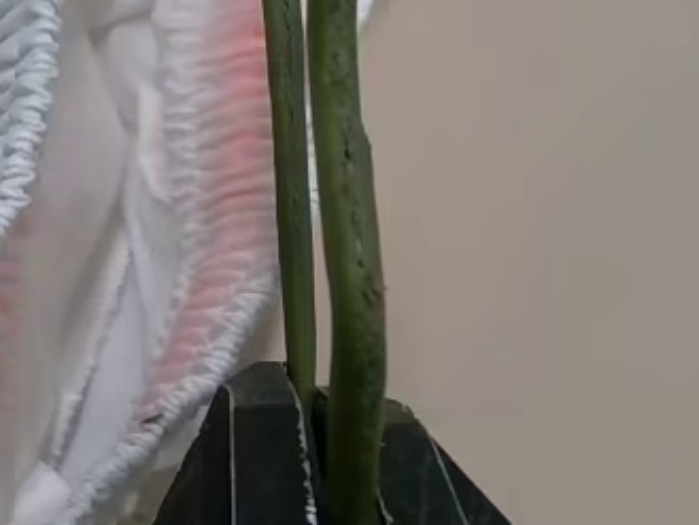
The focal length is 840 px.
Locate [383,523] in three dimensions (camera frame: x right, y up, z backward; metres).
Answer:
(0.003, -0.020, -0.065)

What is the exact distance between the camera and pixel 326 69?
2.58 inches

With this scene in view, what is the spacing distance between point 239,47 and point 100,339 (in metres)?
0.049

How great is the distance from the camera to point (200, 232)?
12.8 centimetres

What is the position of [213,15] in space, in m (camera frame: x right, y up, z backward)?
(-0.022, 0.039, -0.136)

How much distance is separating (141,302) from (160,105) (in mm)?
33

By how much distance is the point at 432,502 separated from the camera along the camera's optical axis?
0.067m

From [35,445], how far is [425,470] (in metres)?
0.068

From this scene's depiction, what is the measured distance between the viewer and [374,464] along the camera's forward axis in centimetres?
6.7

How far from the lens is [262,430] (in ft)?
0.239

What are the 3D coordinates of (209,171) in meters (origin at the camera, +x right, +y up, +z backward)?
(-0.021, 0.014, -0.129)

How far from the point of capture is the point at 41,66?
0.385 feet

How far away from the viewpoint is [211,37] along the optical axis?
5.31 inches

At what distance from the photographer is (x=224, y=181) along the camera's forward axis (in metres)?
0.128

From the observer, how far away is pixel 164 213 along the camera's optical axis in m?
0.132
